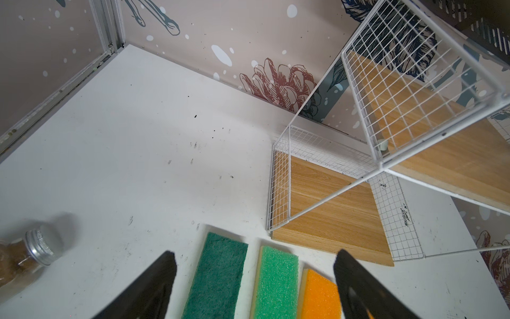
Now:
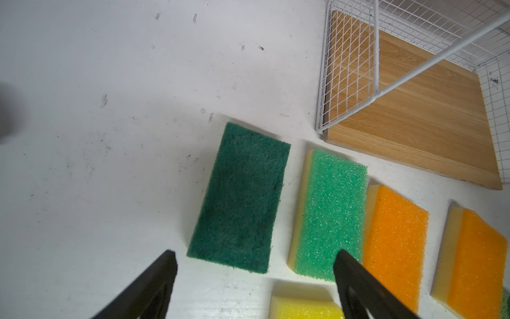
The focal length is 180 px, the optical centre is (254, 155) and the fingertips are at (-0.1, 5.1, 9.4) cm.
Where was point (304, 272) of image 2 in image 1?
out of view
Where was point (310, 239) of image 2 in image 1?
[260, 314]
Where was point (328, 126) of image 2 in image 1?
[273, 229]
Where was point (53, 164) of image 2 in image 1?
[92, 268]
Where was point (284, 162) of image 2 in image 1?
[244, 257]
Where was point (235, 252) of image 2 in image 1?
out of view
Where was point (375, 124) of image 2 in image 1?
[303, 224]
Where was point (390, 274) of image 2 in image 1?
out of view
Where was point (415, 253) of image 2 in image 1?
out of view
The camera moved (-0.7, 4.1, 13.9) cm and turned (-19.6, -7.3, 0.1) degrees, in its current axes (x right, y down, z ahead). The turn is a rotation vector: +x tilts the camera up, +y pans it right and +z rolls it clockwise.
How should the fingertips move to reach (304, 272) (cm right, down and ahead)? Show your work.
In image 1: out of view, so can't triangulate
Depth by eye ≈ 16.4 cm
Right of the camera ≈ 4.6 cm
Down from the camera ≈ 10.0 cm
From the fingertips = (right, down, depth) - fingertips = (4.6, 10.0, 16.4) - (-0.1, 5.1, 9.4) = (4.7, 4.9, 7.0) cm
Between the fingers? no
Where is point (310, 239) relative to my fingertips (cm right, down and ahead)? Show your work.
In image 1: (260, 314)
Lens distortion: small
Corrected for the turn = (260, 314) rotated by (19.6, 7.3, -0.1) degrees = (280, 228)
Disparity in x = 280 - 310 = -30 px
Pixels from centre = 280 - 254 = 26 px
Depth = (focal length · move right - pixels from centre · move ahead) / disparity = (180 · (-0.7) - 26 · 13.9) / (-30) = (-126 - 361.4) / (-30) = -487.4 / (-30) = 16.2 cm
Right of the camera ≈ 5.1 cm
Down from the camera ≈ 7.1 cm
From the fingertips = (right, down, depth) - fingertips = (5.1, 7.1, 16.2) - (-0.1, 5.1, 9.4) = (5.2, 2.0, 6.8) cm
Between the fingers? no
